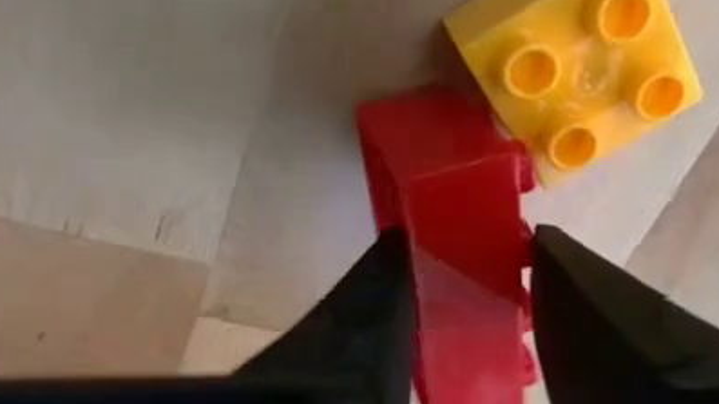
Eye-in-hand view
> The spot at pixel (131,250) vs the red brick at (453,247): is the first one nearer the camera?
no
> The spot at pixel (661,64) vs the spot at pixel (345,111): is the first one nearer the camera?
yes
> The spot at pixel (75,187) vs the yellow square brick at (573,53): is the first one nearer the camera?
no
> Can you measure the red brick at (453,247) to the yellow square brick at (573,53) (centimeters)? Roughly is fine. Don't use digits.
four centimetres
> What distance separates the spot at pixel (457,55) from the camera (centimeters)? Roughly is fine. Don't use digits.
eleven centimetres
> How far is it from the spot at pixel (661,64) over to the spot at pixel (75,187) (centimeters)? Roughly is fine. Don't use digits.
eleven centimetres
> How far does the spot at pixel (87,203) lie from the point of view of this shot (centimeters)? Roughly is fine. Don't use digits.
thirteen centimetres
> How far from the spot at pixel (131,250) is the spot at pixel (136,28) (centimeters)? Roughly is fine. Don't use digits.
five centimetres
